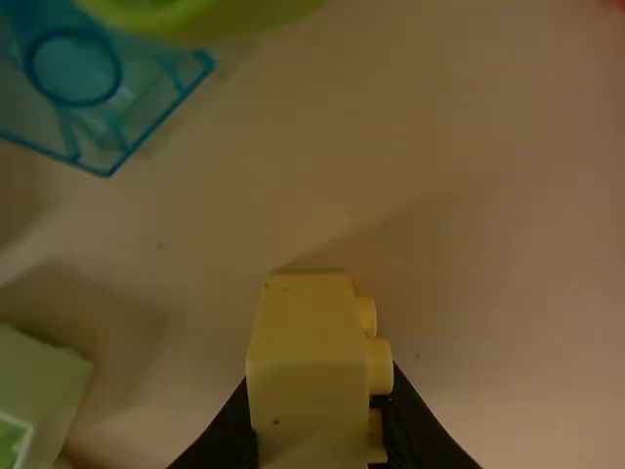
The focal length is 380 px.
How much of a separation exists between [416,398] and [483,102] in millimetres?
60

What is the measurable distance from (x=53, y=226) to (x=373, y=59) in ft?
0.260

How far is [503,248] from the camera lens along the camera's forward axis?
0.087 metres

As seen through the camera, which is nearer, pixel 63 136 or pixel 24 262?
pixel 63 136

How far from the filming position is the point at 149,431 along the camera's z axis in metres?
0.104

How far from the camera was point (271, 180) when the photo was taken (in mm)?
82

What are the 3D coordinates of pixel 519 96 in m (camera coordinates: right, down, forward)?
(0.040, -0.029, 0.077)

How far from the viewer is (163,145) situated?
0.080m

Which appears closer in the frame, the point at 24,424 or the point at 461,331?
the point at 24,424

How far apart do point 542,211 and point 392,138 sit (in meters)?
0.038

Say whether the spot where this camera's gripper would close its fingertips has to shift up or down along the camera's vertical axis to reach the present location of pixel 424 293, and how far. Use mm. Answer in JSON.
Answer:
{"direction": "up", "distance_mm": 21}

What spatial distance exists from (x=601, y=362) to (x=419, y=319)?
0.049 metres

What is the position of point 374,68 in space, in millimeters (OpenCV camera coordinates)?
(11, -34, 75)

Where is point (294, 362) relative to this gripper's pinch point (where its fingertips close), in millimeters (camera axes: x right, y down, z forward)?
(-5, -15, -36)

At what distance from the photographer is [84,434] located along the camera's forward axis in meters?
0.104

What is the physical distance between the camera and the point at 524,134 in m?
0.079

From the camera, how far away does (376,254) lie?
88 mm

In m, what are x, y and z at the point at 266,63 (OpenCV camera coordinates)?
(-0.011, -0.035, 0.075)

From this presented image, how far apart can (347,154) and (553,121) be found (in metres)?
0.043

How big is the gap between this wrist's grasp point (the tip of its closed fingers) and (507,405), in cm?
5.0

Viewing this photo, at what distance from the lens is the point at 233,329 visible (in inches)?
3.70

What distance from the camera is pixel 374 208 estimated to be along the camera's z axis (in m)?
0.084

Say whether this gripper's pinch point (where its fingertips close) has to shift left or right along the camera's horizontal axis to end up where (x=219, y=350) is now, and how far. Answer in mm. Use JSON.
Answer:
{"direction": "left", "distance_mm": 26}

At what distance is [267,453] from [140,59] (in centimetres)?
7.1
